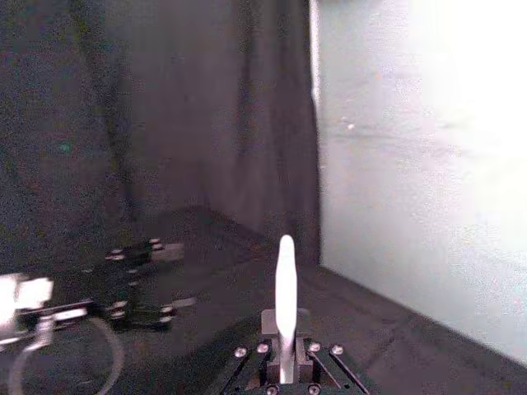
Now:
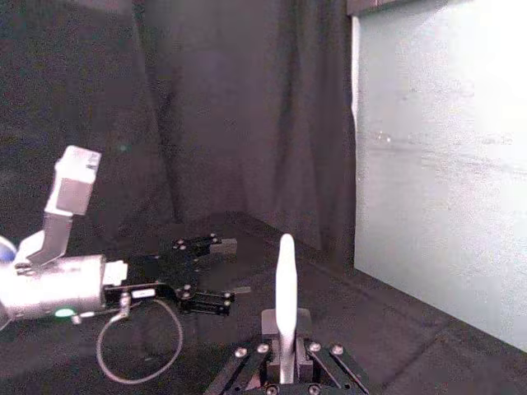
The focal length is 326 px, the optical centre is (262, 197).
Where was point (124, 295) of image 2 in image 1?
[44, 318]
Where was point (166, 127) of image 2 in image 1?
[113, 120]
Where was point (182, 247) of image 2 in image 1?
[118, 257]
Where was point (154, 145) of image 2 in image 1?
[100, 140]
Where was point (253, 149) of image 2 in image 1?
[211, 141]
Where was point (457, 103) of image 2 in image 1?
[416, 87]
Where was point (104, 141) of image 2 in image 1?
[43, 140]
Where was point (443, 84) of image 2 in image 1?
[402, 68]
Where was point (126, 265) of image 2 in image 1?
[50, 283]
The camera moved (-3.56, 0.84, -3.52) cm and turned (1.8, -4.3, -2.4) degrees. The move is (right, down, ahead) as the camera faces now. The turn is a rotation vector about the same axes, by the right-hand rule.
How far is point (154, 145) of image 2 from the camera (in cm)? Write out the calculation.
In image 1: (100, 140)
Lens distortion: small
Corrected for the turn = (100, 140) rotated by (-1.8, 4.3, 2.4) degrees = (132, 146)
Disparity in x = 132 - 154 = -22 px
Pixels from centre = 132 - 262 = -130 px
Depth = (focal length * move right - pixels from centre * move ahead) / disparity = (326 * (-3.56) - (-130) * (-3.52)) / (-22) = (-1160.56 - 457.6) / (-22) = -1618.16 / (-22) = 73.6 cm
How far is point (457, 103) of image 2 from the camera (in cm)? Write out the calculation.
In image 1: (416, 87)
Lens distortion: small
Corrected for the turn = (416, 87) rotated by (-1.8, 4.3, 2.4) degrees = (450, 101)
Disparity in x = 450 - 457 = -7 px, too small to triangulate
Depth by eye ~ 65.1 cm
